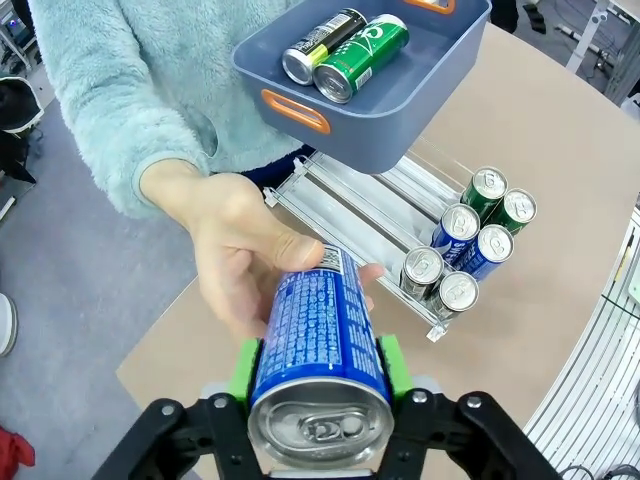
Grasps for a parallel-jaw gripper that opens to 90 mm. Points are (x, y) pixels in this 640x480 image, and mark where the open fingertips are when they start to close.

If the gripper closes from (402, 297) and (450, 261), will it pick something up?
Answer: Yes

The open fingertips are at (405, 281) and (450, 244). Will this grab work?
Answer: No

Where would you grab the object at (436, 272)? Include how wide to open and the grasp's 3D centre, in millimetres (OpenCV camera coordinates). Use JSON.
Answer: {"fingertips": [[394, 286], [449, 264]], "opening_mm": 85, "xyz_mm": [137, 45, 478]}

